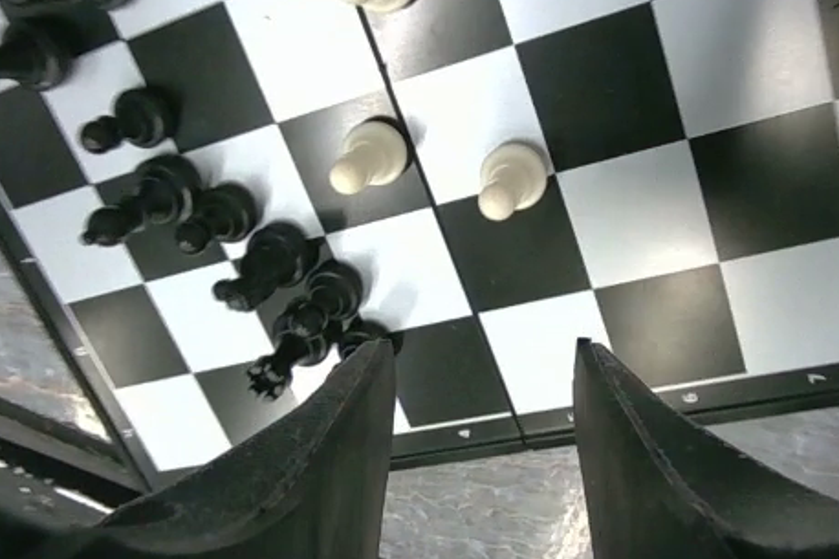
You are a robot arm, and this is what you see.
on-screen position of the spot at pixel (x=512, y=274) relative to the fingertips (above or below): Above
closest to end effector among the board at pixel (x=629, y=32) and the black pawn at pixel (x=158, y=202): The board
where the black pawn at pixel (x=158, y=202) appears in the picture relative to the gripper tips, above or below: Above
